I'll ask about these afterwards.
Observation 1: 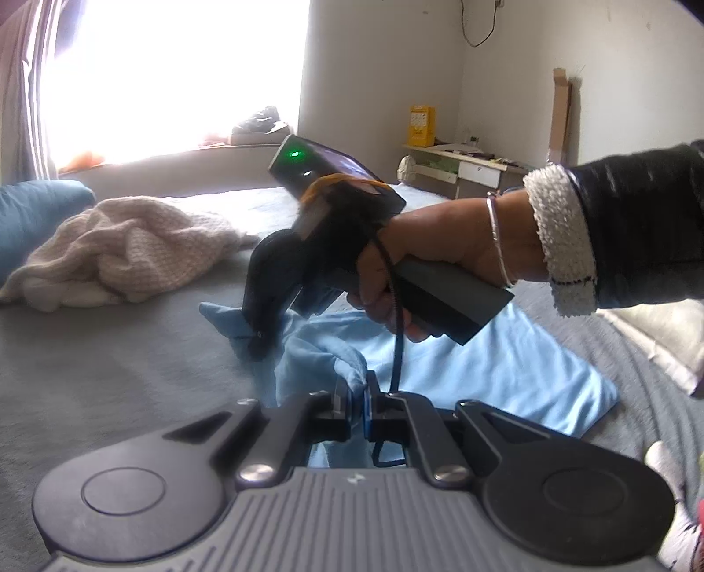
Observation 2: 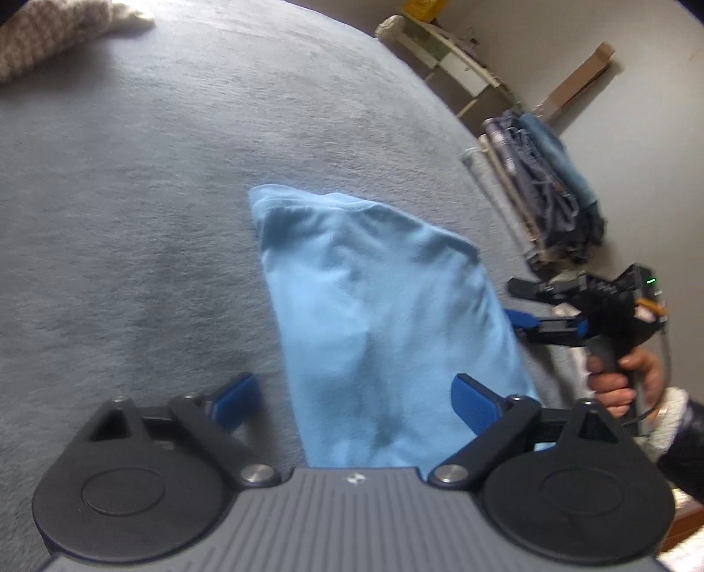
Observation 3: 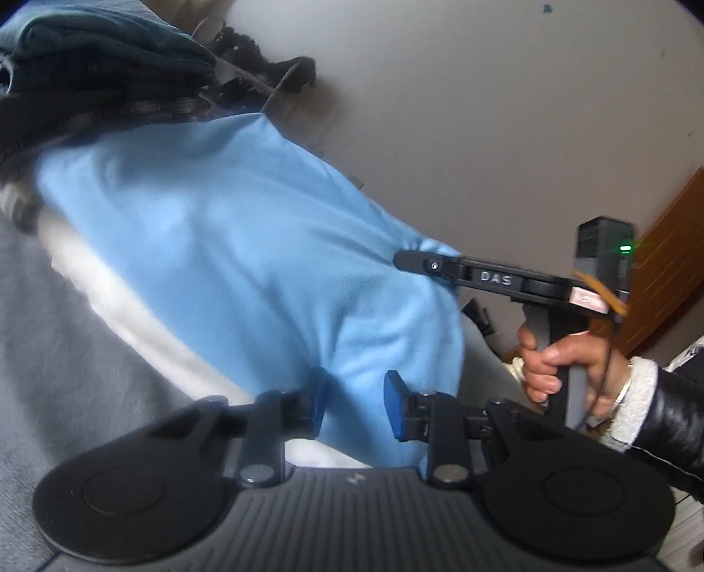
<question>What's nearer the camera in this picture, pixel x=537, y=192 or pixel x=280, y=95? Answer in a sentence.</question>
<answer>Of pixel x=537, y=192 and pixel x=280, y=95, nearest the camera position is pixel x=280, y=95.</answer>
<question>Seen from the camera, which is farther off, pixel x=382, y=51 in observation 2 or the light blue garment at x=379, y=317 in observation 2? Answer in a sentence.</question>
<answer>Between pixel x=382, y=51 in observation 2 and the light blue garment at x=379, y=317 in observation 2, the more distant from the lens is pixel x=382, y=51 in observation 2.</answer>
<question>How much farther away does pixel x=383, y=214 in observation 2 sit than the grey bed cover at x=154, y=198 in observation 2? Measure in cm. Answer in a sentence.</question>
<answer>Along the optical axis, pixel x=383, y=214 in observation 2 lies beyond the grey bed cover at x=154, y=198 in observation 2 by 8.8 centimeters.</answer>
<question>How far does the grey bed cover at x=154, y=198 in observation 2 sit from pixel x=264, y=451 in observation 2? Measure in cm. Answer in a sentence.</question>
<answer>Pixel x=264, y=451 in observation 2 and the grey bed cover at x=154, y=198 in observation 2 are 14.8 centimeters apart.</answer>
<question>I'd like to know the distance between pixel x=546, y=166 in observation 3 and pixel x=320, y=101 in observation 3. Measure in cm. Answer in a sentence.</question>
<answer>The distance from pixel x=546, y=166 in observation 3 to pixel x=320, y=101 in observation 3 is 109.2 centimeters.</answer>
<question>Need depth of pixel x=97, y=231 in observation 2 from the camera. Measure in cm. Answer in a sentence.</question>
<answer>Pixel x=97, y=231 in observation 2 sits 12.7 centimeters from the camera.</answer>
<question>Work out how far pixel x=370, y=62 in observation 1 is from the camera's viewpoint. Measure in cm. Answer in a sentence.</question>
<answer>The image puts pixel x=370, y=62 in observation 1 at a depth of 164.6 centimeters.</answer>
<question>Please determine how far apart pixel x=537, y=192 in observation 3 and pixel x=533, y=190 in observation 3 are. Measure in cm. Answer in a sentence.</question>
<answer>Measured point to point, pixel x=537, y=192 in observation 3 and pixel x=533, y=190 in observation 3 are 2.1 centimeters apart.</answer>
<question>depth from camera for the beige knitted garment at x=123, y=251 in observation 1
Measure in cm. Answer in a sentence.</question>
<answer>In camera coordinates, the beige knitted garment at x=123, y=251 in observation 1 has a depth of 41.7 centimeters.</answer>
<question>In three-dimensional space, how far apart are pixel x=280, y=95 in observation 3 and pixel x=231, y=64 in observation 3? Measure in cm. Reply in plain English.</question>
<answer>Straight-line distance, pixel x=280, y=95 in observation 3 to pixel x=231, y=64 in observation 3: 22.4 centimeters.</answer>
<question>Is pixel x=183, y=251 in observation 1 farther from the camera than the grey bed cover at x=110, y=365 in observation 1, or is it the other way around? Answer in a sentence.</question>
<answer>From the camera's viewpoint, the farther of pixel x=183, y=251 in observation 1 and the grey bed cover at x=110, y=365 in observation 1 is pixel x=183, y=251 in observation 1.</answer>
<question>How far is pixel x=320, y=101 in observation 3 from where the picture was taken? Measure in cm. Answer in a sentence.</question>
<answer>Pixel x=320, y=101 in observation 3 appears at a camera distance of 115.7 centimeters.</answer>
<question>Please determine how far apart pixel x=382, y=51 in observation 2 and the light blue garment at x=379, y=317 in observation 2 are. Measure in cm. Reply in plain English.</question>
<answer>Straight-line distance, pixel x=382, y=51 in observation 2 to the light blue garment at x=379, y=317 in observation 2: 89.8 centimeters.</answer>
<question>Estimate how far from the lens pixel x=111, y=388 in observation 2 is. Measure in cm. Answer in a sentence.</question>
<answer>In camera coordinates, pixel x=111, y=388 in observation 2 has a depth of 10.6 centimeters.</answer>
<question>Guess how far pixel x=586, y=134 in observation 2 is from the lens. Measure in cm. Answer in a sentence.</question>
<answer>The estimated depth of pixel x=586, y=134 in observation 2 from the camera is 115.8 centimeters.</answer>
